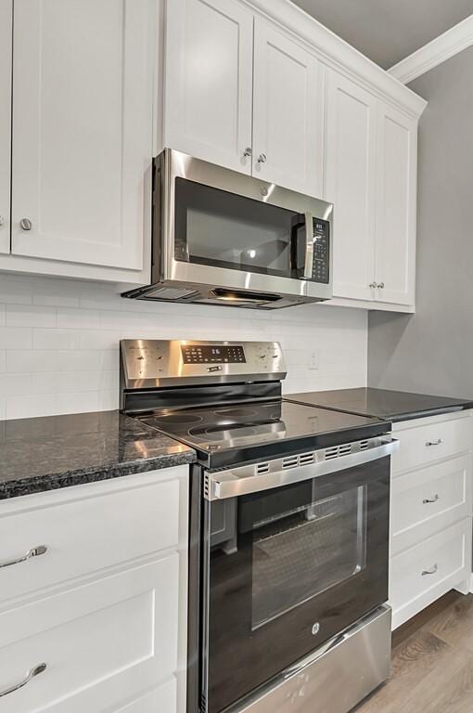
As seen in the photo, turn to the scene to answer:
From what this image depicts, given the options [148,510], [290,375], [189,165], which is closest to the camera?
[148,510]

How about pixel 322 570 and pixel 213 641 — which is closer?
pixel 213 641

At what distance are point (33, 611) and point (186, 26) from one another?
5.63 ft

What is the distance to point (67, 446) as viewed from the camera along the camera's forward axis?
1.09 metres

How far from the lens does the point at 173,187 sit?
1302 mm

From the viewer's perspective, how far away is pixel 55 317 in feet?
4.88

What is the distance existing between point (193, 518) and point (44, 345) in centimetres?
81

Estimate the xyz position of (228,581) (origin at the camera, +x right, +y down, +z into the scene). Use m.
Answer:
(-0.02, 0.59, 1.10)

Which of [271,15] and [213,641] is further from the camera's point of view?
[271,15]

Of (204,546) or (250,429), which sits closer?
(204,546)

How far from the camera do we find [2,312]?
1.39 m

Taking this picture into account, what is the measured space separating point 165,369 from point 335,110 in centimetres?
135

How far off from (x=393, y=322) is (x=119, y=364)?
5.25 ft

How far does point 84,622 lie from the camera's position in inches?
37.5

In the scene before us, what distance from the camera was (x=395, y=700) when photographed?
4.81 feet

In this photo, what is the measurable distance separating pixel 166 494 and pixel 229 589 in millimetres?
310

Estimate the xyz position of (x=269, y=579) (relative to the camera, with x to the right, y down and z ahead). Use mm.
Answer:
(94, 638, 1208)

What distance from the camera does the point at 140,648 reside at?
3.40 ft

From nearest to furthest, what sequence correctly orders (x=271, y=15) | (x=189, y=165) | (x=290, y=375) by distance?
(x=189, y=165) → (x=271, y=15) → (x=290, y=375)

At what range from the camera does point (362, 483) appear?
4.80 ft

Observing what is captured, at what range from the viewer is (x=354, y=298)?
200 cm

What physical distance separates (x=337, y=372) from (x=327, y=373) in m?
0.08

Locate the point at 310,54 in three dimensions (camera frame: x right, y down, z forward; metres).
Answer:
(0.30, -1.25, 1.74)
